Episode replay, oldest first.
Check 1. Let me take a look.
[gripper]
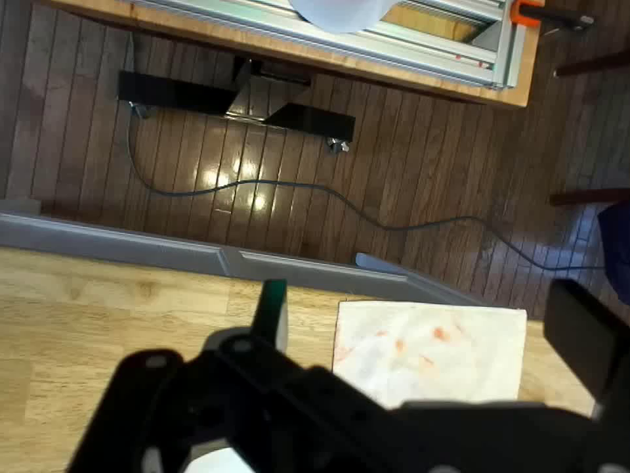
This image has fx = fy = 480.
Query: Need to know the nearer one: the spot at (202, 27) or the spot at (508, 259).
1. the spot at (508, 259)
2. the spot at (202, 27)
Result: 2
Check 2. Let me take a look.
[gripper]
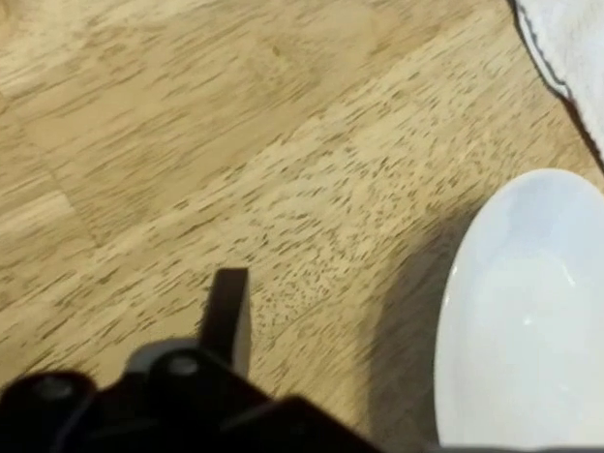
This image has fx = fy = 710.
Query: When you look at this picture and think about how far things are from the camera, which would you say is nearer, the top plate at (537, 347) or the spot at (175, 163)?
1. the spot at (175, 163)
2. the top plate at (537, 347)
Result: 1
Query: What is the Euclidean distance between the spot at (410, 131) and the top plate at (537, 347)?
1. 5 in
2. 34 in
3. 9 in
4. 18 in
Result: 1
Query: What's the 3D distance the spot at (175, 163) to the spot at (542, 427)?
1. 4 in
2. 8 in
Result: 2
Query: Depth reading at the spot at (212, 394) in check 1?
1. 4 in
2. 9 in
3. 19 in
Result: 1
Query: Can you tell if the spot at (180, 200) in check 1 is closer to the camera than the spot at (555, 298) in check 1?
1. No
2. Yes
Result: 1
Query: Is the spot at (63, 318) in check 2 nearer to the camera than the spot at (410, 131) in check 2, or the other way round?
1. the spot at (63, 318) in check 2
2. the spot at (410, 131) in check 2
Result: 1
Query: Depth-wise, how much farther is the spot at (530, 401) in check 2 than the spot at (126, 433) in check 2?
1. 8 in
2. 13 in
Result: 1
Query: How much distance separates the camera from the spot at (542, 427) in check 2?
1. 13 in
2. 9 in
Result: 1
